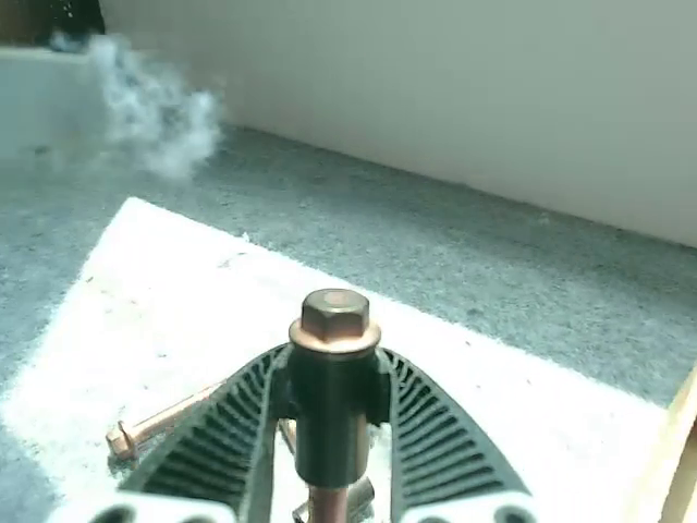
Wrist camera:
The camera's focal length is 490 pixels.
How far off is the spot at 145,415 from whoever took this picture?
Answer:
26.3 centimeters
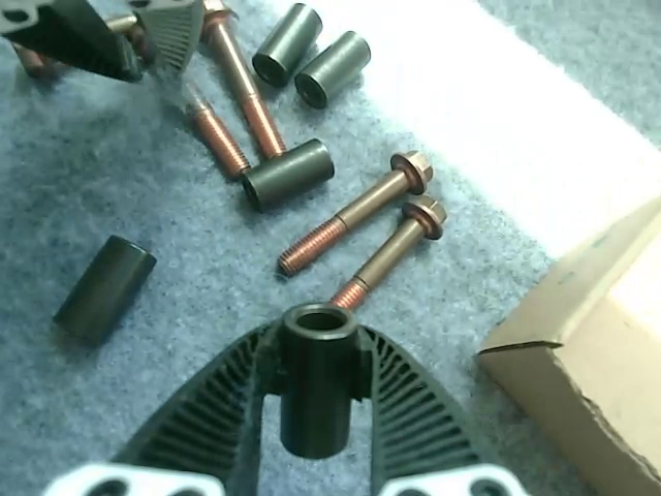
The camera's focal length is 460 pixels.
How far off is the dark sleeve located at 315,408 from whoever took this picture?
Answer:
11.3 centimeters
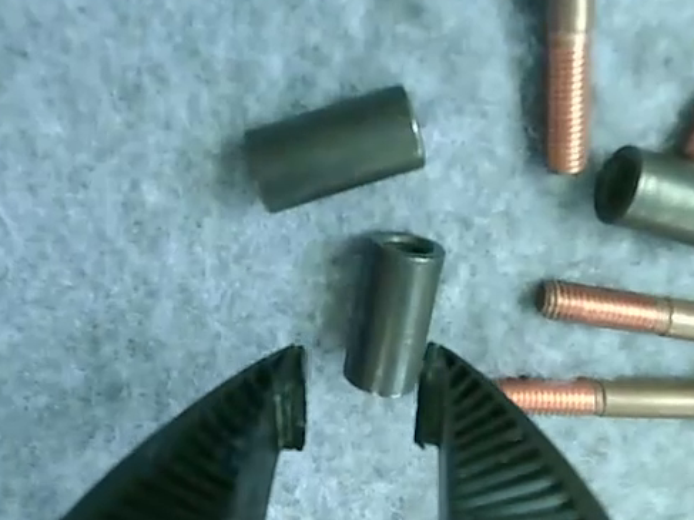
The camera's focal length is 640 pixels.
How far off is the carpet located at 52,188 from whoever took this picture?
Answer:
13.9 centimeters
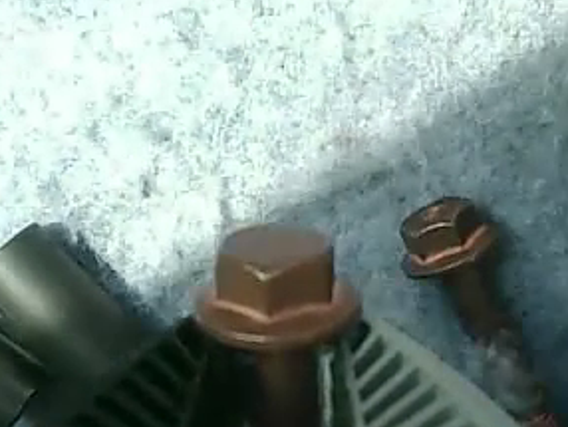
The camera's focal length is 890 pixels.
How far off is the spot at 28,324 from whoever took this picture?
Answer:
17.7 centimeters
